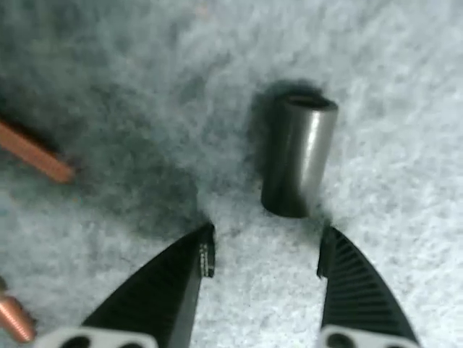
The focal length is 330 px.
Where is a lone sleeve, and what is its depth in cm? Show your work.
Pixel: (298, 155)
Edge pixels: (281, 215), (309, 94)
Span in pixels = √((309 - 281)² + (215 - 94)²) = 124 px
Real span ≈ 4.0 cm
Depth = focal length × real span / span in pixels = 330 × 4.0 / 124 = 10.6 cm
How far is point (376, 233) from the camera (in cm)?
12.6
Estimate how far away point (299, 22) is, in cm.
9.3
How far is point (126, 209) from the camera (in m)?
0.125
